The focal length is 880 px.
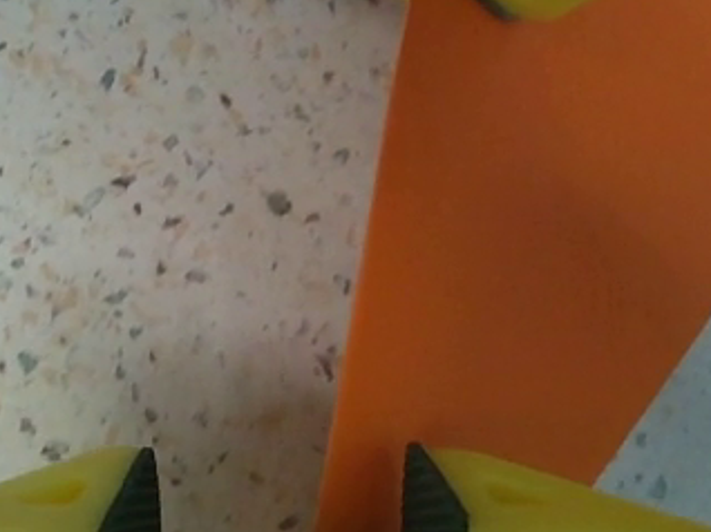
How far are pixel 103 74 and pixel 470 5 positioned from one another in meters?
0.06

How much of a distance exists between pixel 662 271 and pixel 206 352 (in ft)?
0.23

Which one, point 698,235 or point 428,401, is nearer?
point 428,401

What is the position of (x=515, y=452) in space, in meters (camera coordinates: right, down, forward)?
(0.021, 0.025, 0.124)

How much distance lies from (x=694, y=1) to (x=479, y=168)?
0.05m

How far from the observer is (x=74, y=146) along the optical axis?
12.1cm

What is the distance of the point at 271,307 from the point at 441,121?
41mm

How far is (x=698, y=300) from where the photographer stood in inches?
5.68

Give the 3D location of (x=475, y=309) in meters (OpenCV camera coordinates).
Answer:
(0.014, 0.005, 0.111)

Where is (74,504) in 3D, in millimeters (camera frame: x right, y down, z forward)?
(-25, 21, 77)

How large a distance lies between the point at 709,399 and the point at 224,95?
90 mm

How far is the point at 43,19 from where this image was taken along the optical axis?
4.77 inches

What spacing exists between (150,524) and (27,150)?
5.7 centimetres

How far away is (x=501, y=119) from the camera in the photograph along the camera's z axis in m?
0.11

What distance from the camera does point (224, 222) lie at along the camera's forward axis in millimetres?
127

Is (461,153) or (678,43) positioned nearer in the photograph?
(461,153)

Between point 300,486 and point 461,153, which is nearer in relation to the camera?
point 461,153

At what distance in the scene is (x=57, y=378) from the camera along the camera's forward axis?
11.9 centimetres

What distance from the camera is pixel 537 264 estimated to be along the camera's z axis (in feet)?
0.38

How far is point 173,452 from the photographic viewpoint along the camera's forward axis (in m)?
0.12

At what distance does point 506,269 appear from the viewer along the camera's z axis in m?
0.11
